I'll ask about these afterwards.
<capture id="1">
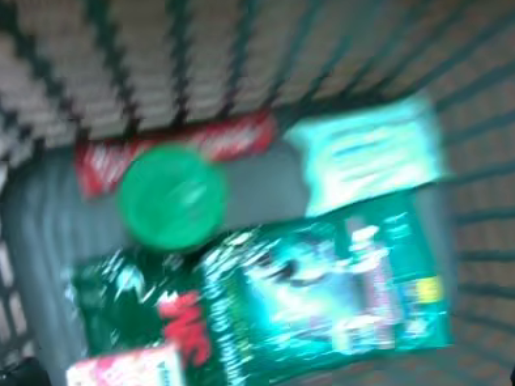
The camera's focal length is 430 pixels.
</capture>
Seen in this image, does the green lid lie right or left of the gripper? Left
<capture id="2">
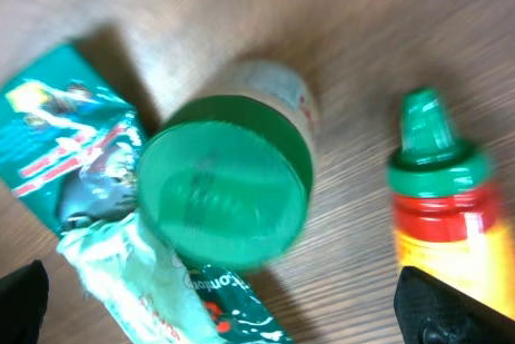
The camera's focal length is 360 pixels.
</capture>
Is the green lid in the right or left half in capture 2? Right
